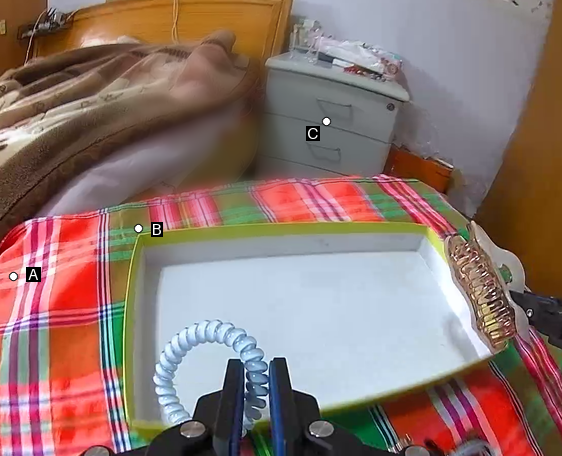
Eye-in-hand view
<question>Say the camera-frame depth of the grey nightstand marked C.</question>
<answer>From where the picture was taken, the grey nightstand marked C is about 860 mm away.</answer>
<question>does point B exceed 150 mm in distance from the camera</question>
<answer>Yes</answer>
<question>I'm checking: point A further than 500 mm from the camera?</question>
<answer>No</answer>
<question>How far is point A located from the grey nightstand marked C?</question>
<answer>The straight-line distance between point A and the grey nightstand marked C is 827 mm.</answer>
